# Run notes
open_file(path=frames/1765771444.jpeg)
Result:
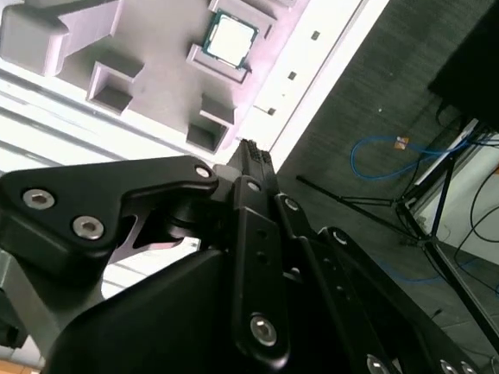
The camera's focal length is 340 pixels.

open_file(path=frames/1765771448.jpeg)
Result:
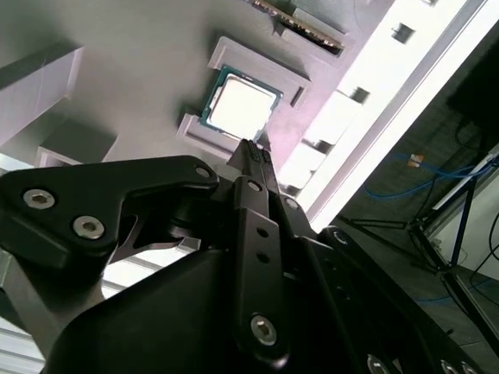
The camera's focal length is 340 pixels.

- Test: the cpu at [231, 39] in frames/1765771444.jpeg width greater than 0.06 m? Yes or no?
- No
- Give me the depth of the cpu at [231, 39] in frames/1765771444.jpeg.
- Approx. 0.289 m
